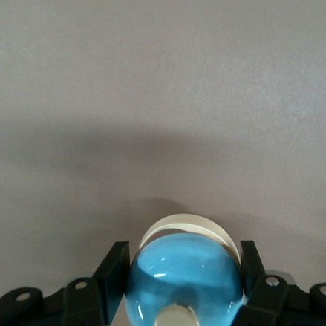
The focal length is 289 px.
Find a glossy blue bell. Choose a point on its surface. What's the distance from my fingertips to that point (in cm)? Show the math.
Where the fingertips would meet: pixel (184, 253), depth ≈ 16.4 cm
Glossy blue bell: pixel (183, 274), depth ≈ 12.0 cm
Ahead = object depth - fingertip depth = 12.0 - 16.4 = -4.4 cm
Right of the fingertips ≈ 0.2 cm
Down from the fingertips ≈ -0.7 cm
Total distance = sqrt(ahead^2 + right^2 + down^2) = sqrt((-4.4)^2 + 0.2^2 + (-0.7)^2) = 4.5 cm
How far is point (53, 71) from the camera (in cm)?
19.6
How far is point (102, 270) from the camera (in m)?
0.124
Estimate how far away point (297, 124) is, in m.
0.198
